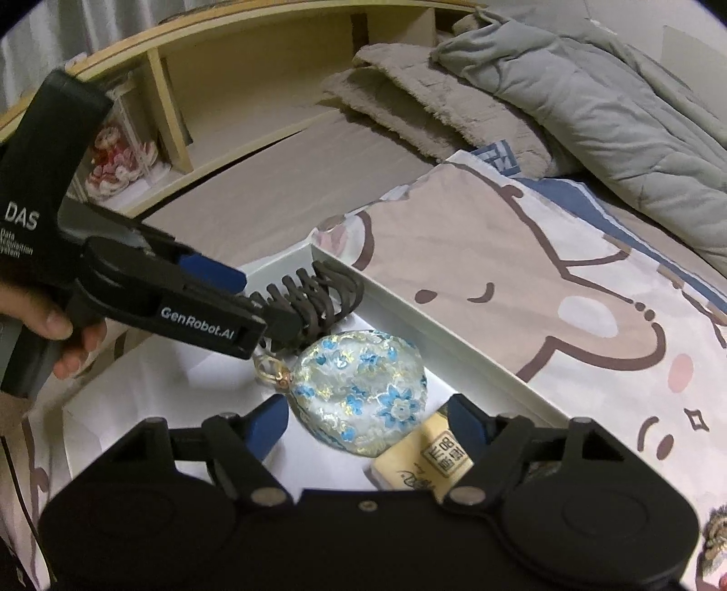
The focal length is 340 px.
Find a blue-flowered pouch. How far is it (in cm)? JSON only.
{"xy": [363, 391], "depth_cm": 21.7}
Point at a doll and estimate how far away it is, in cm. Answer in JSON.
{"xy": [118, 163], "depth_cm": 45.0}
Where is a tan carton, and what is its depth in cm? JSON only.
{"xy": [427, 463], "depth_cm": 18.3}
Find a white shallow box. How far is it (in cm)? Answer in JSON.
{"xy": [454, 346], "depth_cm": 22.4}
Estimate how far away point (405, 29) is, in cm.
69.4
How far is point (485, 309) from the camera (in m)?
0.301
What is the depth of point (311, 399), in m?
0.208
